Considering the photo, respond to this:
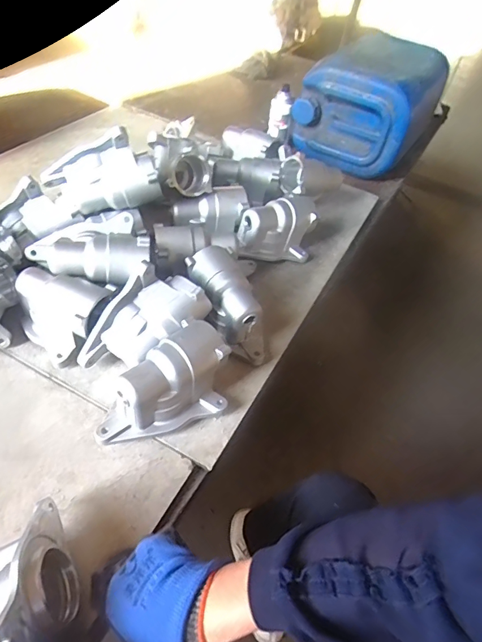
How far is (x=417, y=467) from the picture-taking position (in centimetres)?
105.9

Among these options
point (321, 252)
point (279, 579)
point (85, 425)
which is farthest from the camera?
point (321, 252)

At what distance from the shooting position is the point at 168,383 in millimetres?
517

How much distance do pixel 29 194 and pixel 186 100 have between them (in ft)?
2.482

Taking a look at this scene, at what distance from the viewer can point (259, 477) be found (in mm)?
1012

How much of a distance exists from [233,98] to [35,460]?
1.195 metres

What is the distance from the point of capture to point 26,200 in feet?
2.297

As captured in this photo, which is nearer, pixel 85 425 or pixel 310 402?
pixel 85 425

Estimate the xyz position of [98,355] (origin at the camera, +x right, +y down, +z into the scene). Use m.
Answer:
(-0.193, 0.047, 0.586)

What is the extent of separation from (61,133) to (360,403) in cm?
104.0

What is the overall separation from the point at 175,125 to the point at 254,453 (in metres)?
0.780

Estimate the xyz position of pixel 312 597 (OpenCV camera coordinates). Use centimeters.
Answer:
(5.2, 20.3, 31.6)

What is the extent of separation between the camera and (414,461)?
1.065 metres

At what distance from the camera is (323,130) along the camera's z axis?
3.556 ft

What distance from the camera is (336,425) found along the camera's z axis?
115.1 cm

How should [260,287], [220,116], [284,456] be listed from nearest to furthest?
[260,287], [284,456], [220,116]

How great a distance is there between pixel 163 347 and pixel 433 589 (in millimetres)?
364

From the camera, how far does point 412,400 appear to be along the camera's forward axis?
1.103m

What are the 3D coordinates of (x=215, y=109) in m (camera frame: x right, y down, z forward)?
(-0.077, -0.633, 1.291)

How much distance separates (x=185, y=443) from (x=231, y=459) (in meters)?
0.473

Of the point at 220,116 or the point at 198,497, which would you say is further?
the point at 220,116

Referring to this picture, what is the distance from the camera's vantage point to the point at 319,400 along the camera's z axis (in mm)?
1177

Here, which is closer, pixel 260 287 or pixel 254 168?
pixel 260 287
